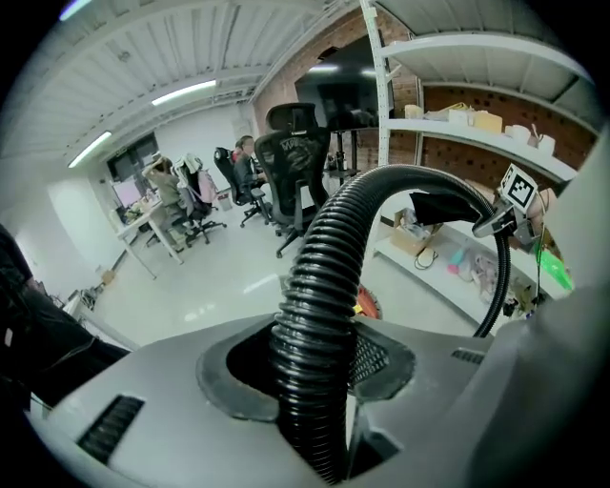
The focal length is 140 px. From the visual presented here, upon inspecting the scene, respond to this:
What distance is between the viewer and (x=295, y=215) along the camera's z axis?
105.6 centimetres

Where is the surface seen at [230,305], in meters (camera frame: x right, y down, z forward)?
(-0.614, 0.508, 1.029)

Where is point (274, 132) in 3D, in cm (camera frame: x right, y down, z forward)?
(-17.8, -62.5, 69.1)

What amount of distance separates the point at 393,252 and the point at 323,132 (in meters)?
0.989

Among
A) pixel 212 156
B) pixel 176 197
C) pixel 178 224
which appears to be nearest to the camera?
pixel 176 197

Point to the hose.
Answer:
[319,315]

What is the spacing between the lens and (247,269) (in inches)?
52.61

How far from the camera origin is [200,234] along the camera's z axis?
6.901ft

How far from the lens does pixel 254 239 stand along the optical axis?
5.654ft

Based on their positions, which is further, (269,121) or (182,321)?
(182,321)

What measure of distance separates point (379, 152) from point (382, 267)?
0.871 meters

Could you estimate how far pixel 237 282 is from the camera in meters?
1.215

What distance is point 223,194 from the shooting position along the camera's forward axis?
272.4cm

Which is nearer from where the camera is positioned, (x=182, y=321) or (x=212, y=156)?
(x=182, y=321)

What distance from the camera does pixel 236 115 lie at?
10.530 ft

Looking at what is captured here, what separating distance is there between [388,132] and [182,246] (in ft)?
9.089

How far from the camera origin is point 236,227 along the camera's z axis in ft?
6.785

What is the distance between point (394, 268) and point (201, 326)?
163.3 cm
